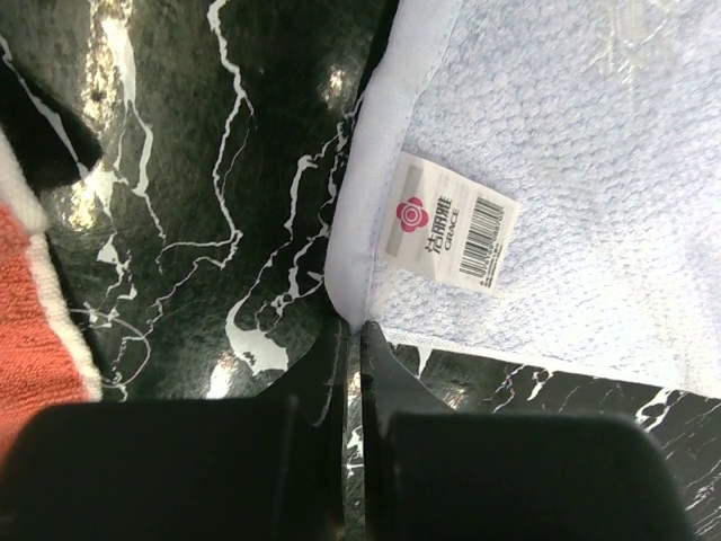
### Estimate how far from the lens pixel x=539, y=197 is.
13.9 cm

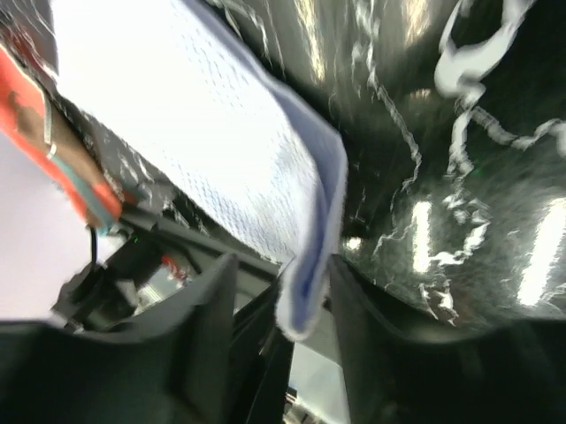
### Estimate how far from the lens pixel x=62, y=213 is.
70.1 cm

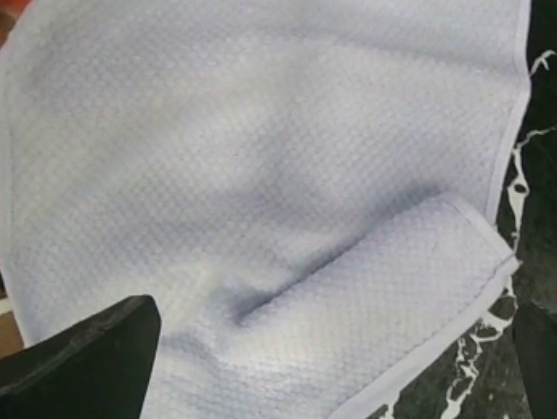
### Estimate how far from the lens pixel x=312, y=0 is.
30.2 cm

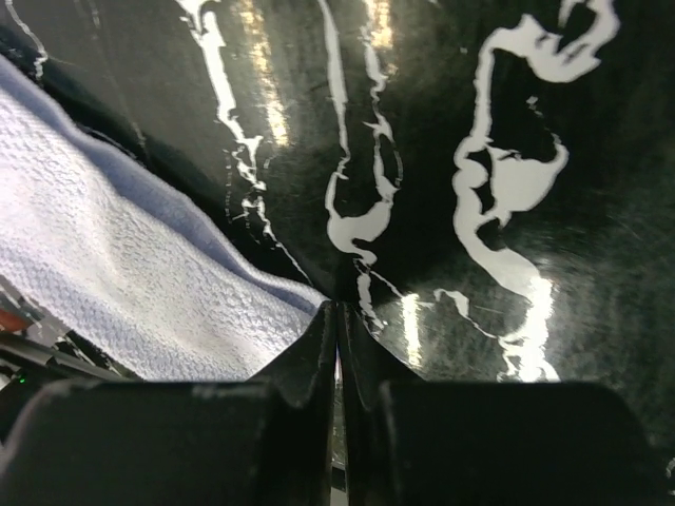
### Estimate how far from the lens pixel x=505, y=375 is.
13.8 cm

